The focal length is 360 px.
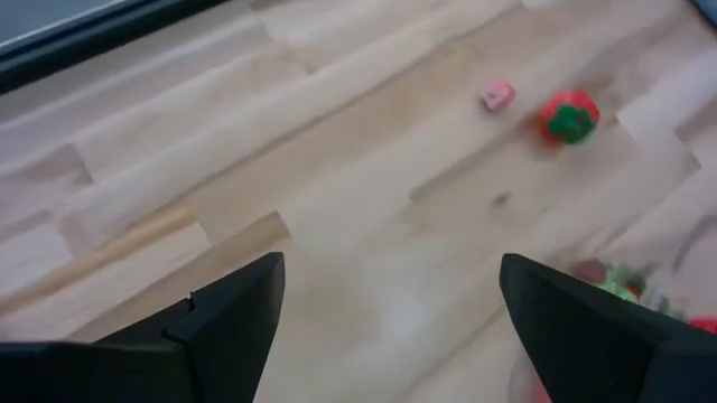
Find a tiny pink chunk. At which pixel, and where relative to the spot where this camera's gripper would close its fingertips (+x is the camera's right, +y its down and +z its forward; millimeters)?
(497, 95), offset (108, -114, 204)

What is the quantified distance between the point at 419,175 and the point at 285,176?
11.0cm

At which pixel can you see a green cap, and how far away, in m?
[569,118], 0.296 m

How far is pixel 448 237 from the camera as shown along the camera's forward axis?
294mm

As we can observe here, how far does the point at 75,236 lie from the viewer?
0.841ft

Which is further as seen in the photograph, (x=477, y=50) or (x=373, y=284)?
(x=477, y=50)

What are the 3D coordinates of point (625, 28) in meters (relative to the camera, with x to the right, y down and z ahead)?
(0.276, -0.185, 0.375)

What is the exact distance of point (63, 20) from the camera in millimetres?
280

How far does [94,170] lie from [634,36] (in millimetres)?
518

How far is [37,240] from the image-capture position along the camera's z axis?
25.3cm

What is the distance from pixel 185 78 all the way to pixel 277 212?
0.135 m

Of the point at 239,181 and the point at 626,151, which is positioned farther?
the point at 626,151

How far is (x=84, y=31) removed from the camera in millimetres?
280

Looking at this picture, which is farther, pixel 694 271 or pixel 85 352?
pixel 694 271

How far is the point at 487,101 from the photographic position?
320mm

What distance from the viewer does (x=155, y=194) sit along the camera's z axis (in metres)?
0.270

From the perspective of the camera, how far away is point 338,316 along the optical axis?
0.268 m

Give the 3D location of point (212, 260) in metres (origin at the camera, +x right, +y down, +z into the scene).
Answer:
(-0.109, 0.040, 0.265)

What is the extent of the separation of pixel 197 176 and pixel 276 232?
0.075m
